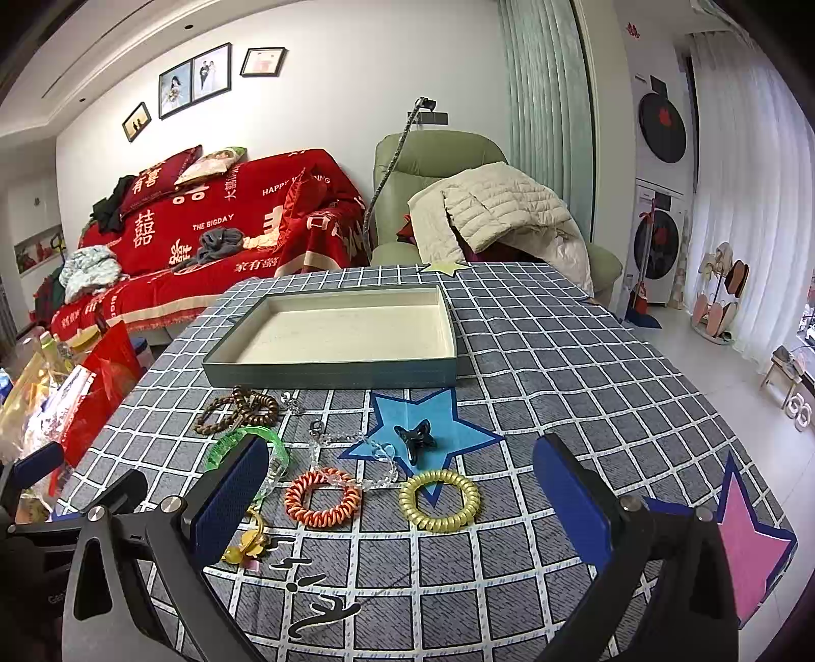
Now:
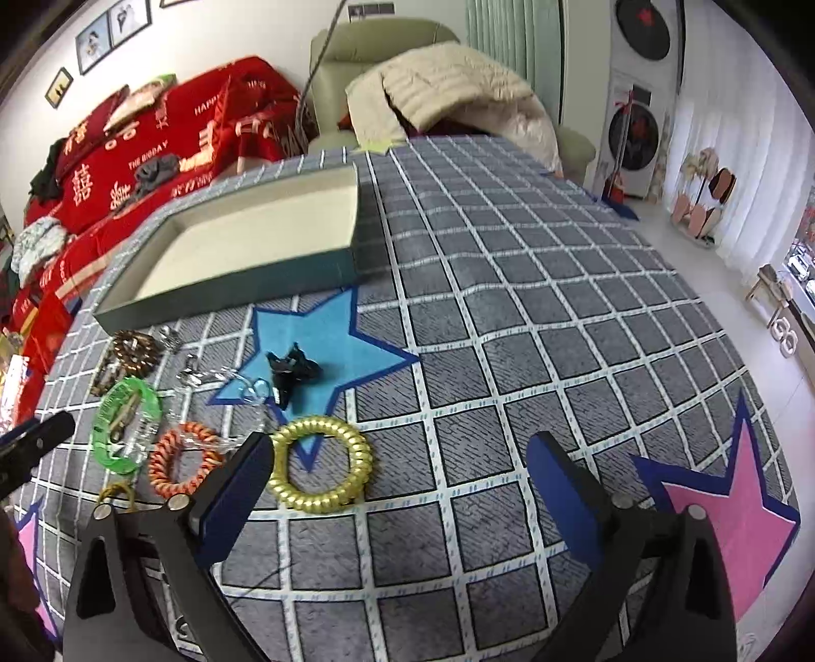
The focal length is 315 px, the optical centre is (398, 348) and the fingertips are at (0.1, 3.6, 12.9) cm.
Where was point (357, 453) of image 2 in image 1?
[470, 492]
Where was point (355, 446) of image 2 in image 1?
[469, 488]
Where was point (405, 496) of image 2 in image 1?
[502, 520]
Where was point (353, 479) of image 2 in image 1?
[467, 510]
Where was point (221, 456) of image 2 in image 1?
[364, 493]
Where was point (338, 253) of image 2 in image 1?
[442, 362]
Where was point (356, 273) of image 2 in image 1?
[455, 378]
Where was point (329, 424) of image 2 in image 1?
[449, 475]
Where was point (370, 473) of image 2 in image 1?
[478, 507]
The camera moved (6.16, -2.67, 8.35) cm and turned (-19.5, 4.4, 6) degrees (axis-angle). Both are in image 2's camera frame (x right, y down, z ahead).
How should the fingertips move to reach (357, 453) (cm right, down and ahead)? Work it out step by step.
Same point in image 1: (470, 492)
Lens distortion: too large to triangulate
Depth by eye ~ 14.4 cm
Right of the camera ~ -2.0 cm
Down from the camera ~ 5.0 cm
Offset = (right, down, depth) - fingertips = (-2.0, 5.0, 14.4) - (0.1, 3.6, 12.9) = (-2.1, 1.4, 1.5) cm
Would closing now pinch that exact spot? maybe
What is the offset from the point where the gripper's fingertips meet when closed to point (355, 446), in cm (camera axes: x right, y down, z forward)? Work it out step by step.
Same point in image 1: (469, 488)
Lens distortion: too large to triangulate
Depth by eye ~ 14.7 cm
Right of the camera ~ -2.1 cm
Down from the camera ~ 4.8 cm
Offset = (right, down, depth) - fingertips = (-2.1, 4.8, 14.7) - (0.1, 3.6, 12.9) = (-2.2, 1.2, 1.8) cm
Would closing now pinch that exact spot? maybe
